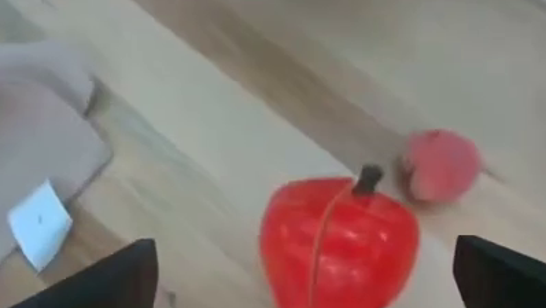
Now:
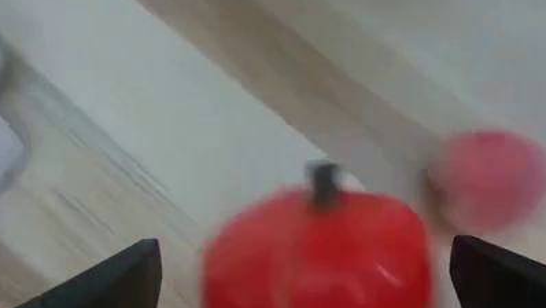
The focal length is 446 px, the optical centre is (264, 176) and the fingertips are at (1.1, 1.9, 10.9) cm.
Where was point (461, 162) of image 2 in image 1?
[420, 153]
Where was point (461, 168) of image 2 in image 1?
[420, 157]
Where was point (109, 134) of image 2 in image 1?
[170, 139]
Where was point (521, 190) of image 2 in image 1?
[463, 173]
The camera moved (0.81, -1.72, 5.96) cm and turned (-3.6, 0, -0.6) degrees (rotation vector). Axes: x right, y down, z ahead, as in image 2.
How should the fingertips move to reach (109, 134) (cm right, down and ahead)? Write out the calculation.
Same point in image 1: (170, 139)
Lens distortion: small
With the camera's turn undone = (170, 139) rotated by (3.6, 0, 0.6) degrees = (170, 110)
Disparity in x = 170 − 109 = 61 px
Pixels from centre = 170 − 264 = -94 px
Depth = (focal length × move right − pixels from centre × move ahead) ÷ disparity = (446 × 0.81 − (-94) × 5.96) ÷ 61 = (361.26 − (-560.24)) ÷ 61 = 921.5 ÷ 61 = 15.1 cm
Right of the camera = (x − centre x) × depth ÷ focal length = (109 − 264) × 15.1 ÷ 446 = -5.2 cm
Down from the camera = (y − centre y) × depth ÷ focal length = (134 − 176) × 15.1 ÷ 446 = -1.4 cm
Offset = (right, down, depth) − fingertips = (-5.2, -1.4, 15.1) − (1.1, 1.9, 10.9) = (-6.3, -3.3, 4.2) cm
Between the fingers? no
